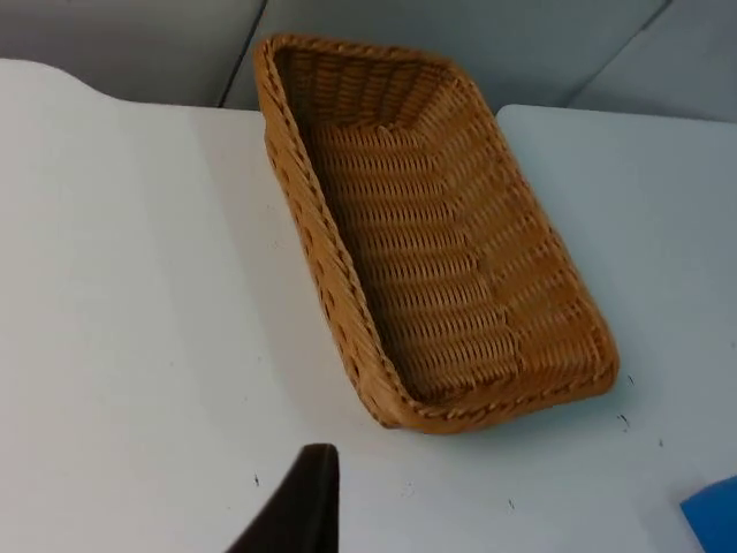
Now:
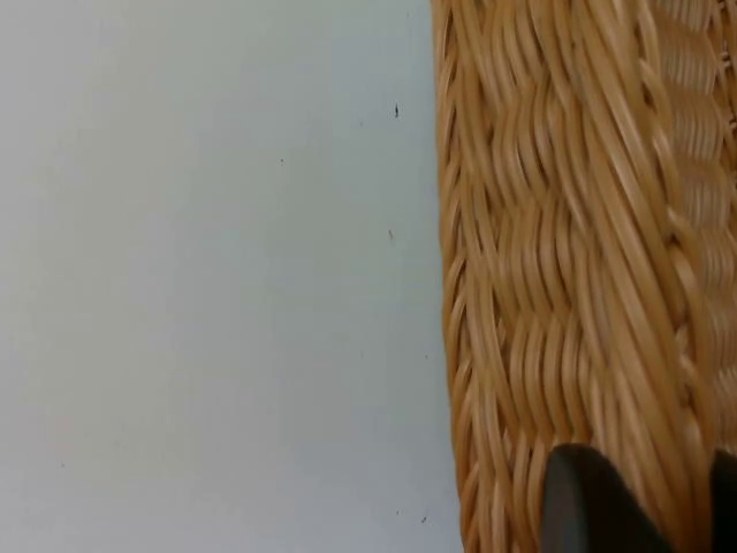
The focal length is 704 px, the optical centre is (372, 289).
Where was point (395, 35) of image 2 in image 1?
[252, 416]
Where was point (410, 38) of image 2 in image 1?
[265, 413]
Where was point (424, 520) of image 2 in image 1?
out of view
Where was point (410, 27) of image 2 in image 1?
[262, 403]
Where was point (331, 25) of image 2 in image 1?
[197, 436]
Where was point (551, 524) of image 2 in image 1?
on the gripper
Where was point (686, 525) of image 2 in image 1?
on the gripper
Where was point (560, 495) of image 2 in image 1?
on the gripper
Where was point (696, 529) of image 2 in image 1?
on the gripper
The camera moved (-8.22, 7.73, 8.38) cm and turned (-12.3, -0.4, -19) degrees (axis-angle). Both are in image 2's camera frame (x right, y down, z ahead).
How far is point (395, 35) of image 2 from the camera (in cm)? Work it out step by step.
Same point in image 1: (252, 416)
Lens distortion: small
Corrected for the turn = (252, 416) rotated by (12.3, 0.4, 19) degrees = (248, 222)
Disparity in y = 222 - 35 = 187 px
Pixels from centre = 222 - 289 = -67 px
Depth = (focal length · move down - pixels from centre · move ahead) / disparity = (704 · 7.73 - (-67) · 8.38) / 187 = (5441.92 - (-561.46)) / 187 = 6003.38 / 187 = 32.1 cm
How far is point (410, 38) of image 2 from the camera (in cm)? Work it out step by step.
Same point in image 1: (265, 413)
Lens distortion: small
Corrected for the turn = (265, 413) rotated by (12.3, 0.4, 19) degrees = (261, 223)
Disparity in y = 223 - 38 = 185 px
Pixels from centre = 223 - 289 = -66 px
Depth = (focal length · move down - pixels from centre · move ahead) / disparity = (704 · 7.73 - (-66) · 8.38) / 185 = (5441.92 - (-553.08)) / 185 = 5995 / 185 = 32.4 cm
